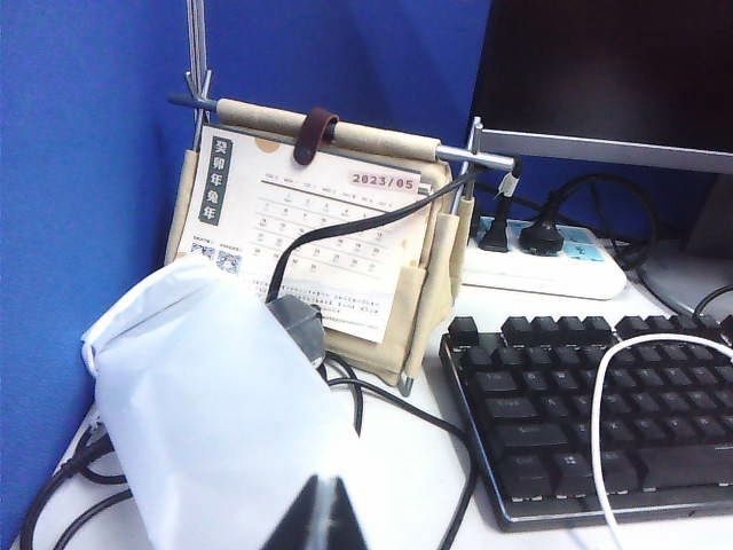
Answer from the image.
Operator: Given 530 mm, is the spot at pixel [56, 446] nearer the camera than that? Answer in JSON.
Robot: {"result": true}
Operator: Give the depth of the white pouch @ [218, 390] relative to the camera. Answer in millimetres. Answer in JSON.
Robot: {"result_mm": 249}
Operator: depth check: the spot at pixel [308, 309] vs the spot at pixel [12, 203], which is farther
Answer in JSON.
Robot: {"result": "spot at pixel [308, 309]"}
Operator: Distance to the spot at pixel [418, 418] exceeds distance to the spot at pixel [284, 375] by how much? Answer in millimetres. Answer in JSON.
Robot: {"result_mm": 68}
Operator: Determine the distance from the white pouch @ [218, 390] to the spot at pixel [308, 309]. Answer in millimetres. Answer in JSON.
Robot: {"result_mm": 86}
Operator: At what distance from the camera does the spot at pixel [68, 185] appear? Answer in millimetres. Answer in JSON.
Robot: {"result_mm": 265}
